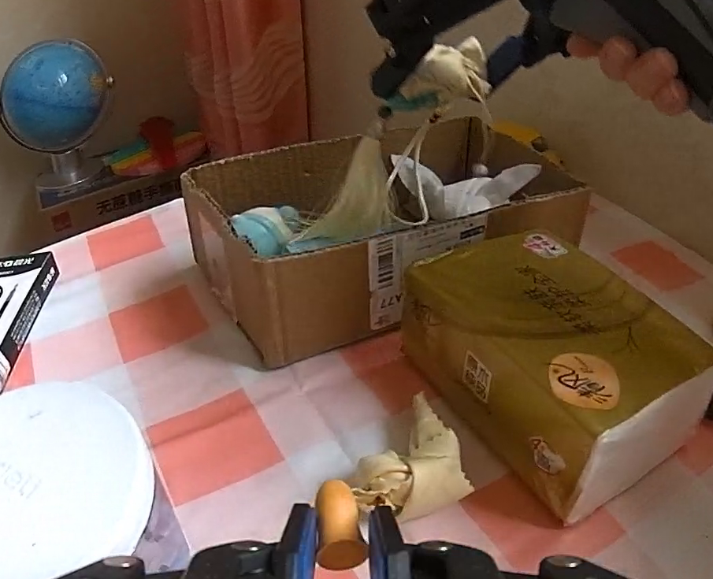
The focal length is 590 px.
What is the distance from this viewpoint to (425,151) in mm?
453

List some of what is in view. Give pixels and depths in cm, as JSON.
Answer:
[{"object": "cardboard box", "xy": [351, 260], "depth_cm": 29.9}]

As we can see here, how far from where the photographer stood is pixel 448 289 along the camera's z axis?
10.81 inches

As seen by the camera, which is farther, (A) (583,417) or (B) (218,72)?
(B) (218,72)

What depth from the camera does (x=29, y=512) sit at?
0.164 m

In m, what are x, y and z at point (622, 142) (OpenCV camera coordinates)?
(0.233, -0.137, 0.475)

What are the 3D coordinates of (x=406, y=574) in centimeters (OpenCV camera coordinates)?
(0.9, 5.1, 9.7)

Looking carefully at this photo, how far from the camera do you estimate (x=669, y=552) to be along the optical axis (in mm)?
215

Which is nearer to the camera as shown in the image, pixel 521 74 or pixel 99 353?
pixel 99 353

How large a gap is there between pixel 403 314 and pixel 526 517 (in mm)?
124

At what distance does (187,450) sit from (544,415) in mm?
170

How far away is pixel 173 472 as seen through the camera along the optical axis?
265mm

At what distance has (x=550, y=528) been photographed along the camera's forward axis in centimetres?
23.1

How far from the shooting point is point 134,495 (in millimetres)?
175

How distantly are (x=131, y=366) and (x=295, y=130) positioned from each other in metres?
0.728

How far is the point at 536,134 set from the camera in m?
0.525

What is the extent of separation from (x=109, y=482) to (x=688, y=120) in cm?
46.5

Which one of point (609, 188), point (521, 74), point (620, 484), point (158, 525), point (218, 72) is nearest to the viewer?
point (158, 525)
